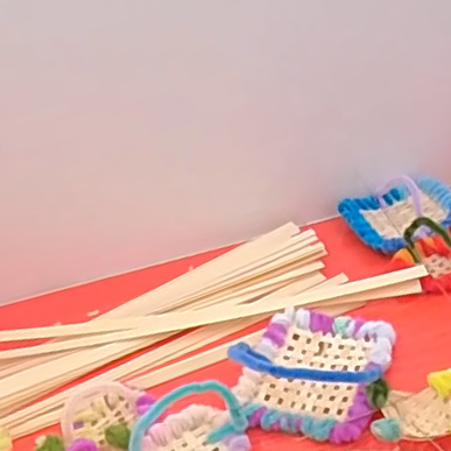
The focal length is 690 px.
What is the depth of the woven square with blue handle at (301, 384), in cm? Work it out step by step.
Opposite edges: (227, 352), (393, 352)
Real size ≈ 10.8 cm
Size in the image = 393 − 227 = 166 px
Depth = focal length × real size ÷ size in the image = 690 × 10.8 ÷ 166 = 44.9 cm
